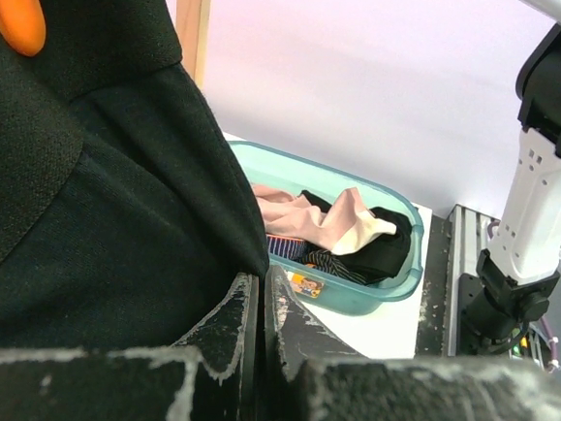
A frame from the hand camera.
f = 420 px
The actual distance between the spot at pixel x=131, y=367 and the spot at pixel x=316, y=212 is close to 23.3 inches.
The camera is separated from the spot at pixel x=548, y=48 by 14.2 inches.
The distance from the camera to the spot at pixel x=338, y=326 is 22.2 inches.
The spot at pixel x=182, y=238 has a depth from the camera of 5.6 inches.
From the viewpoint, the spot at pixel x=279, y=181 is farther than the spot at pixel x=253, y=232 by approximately 26.2 inches.
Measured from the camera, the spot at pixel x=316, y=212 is 24.4 inches away.
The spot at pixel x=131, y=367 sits 1.3 inches from the camera.
